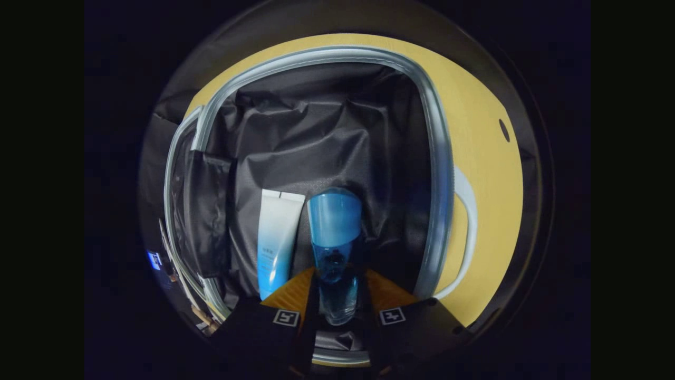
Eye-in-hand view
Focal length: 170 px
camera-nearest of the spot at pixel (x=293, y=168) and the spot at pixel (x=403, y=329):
the spot at pixel (x=403, y=329)
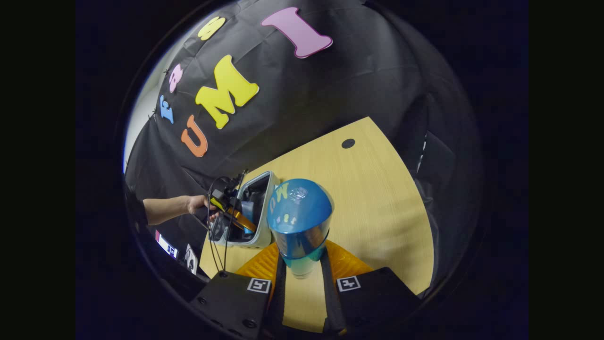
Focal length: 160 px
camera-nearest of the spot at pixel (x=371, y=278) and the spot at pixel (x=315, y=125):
the spot at pixel (x=371, y=278)
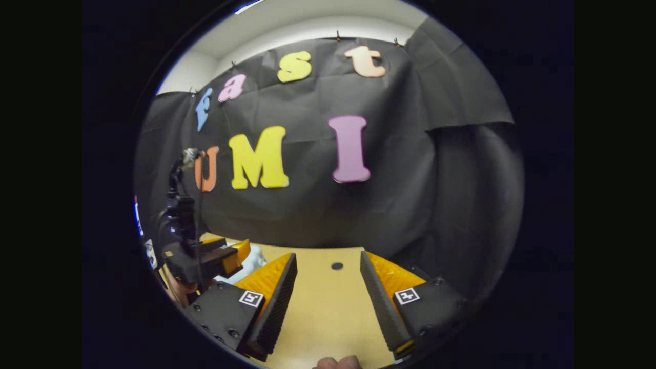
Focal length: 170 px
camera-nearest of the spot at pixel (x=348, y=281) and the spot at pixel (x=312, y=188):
the spot at pixel (x=348, y=281)
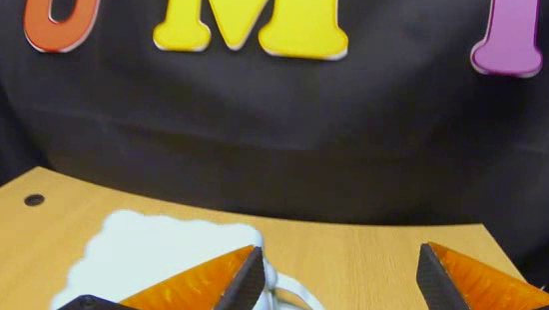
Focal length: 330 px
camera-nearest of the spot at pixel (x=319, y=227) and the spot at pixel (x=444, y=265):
the spot at pixel (x=444, y=265)
